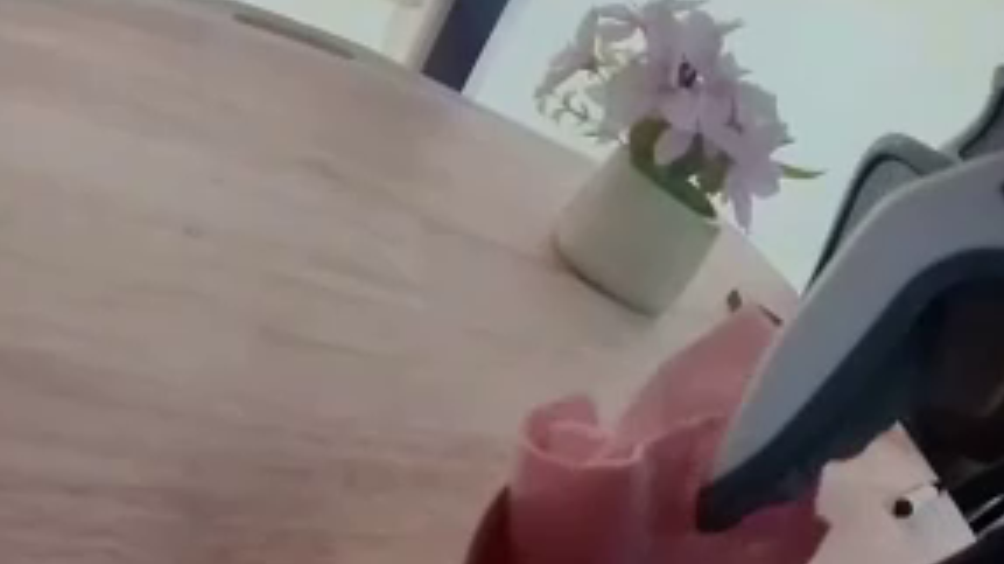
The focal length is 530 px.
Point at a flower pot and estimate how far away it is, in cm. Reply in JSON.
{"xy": [641, 204], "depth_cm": 32.3}
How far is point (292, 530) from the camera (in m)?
0.14
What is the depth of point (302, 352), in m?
0.19
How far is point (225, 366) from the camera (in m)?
0.17
